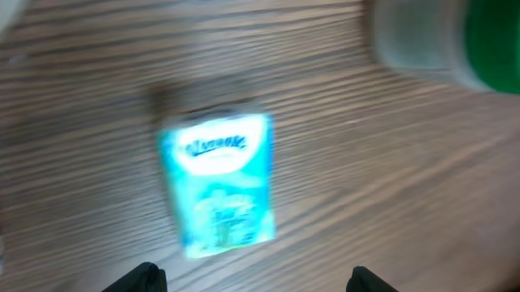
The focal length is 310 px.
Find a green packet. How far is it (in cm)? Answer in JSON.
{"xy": [216, 146], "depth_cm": 14.1}
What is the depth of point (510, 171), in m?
0.258
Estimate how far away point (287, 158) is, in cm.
18.7
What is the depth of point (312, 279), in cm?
23.7
